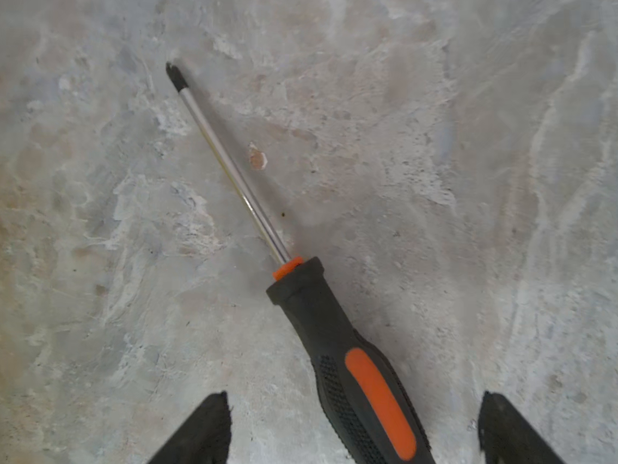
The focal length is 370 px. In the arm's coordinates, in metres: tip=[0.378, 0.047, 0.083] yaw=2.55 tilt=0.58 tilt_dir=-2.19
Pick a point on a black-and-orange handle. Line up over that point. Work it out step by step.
Black-and-orange handle: pixel (366, 404)
Going straight down, the gripper lands at: (350, 355)
Gap right in the picture ~ 0.006 m
Gap up in the picture ~ -0.016 m
Picture right, in the arm's axes = (cos(yaw), sin(yaw)) = (cos(2.55), sin(2.55)) = (-0.830, 0.558)
Picture up, in the arm's axes = (-sin(yaw), cos(yaw)) = (-0.558, -0.830)
Move = gap right * picture right + gap up * picture up = 0.006 * (-0.830, 0.558) + (-0.016) * (-0.558, -0.830) = (0.004, 0.017) m
Goal = tip + move = (0.378, 0.047) + (0.004, 0.017) = (0.382, 0.064) m
Distance to move = sqrt(0.004**2 + 0.017**2) = 0.017 m
Lined up already (within 0.02 m)? 0.017 < 0.02, so yes
